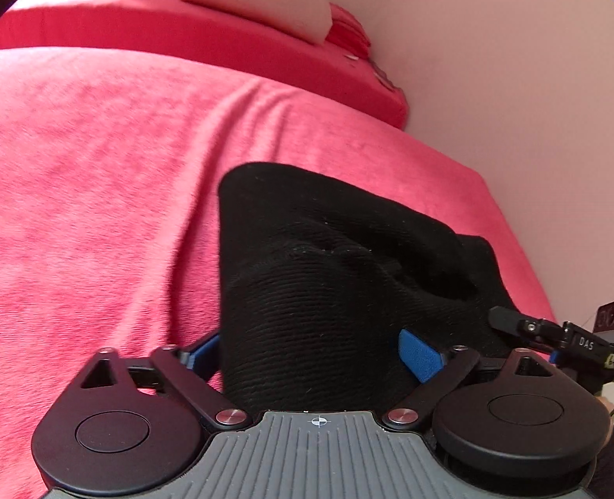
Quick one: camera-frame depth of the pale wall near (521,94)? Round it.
Somewhere near 27in.

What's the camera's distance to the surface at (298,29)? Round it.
I'd say 28in.

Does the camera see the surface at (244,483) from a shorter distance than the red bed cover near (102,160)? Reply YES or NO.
YES

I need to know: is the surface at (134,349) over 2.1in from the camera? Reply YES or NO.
YES

